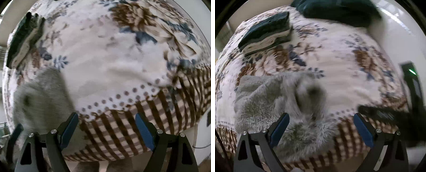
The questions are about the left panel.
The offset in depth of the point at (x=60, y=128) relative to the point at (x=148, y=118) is -0.09 m.
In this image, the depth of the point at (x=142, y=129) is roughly 0.08 m.
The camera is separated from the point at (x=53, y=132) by 0.07 m.
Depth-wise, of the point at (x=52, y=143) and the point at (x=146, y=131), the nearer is the point at (x=52, y=143).
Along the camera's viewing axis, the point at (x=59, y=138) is 0.06 m out.
